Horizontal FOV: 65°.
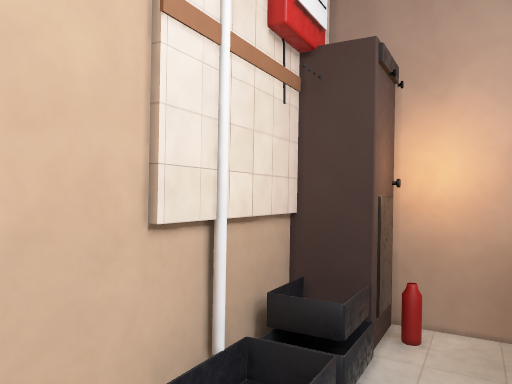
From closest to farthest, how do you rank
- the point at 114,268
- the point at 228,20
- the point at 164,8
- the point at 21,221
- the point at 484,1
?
the point at 21,221
the point at 114,268
the point at 164,8
the point at 228,20
the point at 484,1

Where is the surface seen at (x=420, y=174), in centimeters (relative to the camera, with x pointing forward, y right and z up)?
(279.3, 114.4, 12.2)

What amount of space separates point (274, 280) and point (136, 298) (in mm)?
1116

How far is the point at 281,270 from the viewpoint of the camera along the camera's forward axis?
8.130 ft

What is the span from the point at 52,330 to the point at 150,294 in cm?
39.1

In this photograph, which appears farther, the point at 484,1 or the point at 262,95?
the point at 484,1

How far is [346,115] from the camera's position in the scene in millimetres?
2410

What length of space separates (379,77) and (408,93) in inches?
21.98

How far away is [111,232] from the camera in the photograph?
132.6 cm

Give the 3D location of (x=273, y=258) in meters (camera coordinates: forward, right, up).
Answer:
(2.379, 0.104, -0.394)

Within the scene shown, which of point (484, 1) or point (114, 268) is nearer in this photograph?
point (114, 268)

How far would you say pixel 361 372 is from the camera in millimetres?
2038

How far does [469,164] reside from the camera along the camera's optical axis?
264.8 centimetres

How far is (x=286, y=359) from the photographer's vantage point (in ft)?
6.066

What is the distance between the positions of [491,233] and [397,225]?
57.9cm

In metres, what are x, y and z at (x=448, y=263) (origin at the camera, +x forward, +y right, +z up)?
(2.701, 1.295, -0.481)

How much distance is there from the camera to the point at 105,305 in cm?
130.8

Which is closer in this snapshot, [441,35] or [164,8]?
[164,8]

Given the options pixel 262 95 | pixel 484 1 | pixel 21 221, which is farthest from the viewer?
pixel 484 1

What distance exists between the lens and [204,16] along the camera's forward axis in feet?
5.454

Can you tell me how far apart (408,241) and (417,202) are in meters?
0.281

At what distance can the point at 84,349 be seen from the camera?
1.241m

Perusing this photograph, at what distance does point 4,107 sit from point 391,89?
7.733 ft
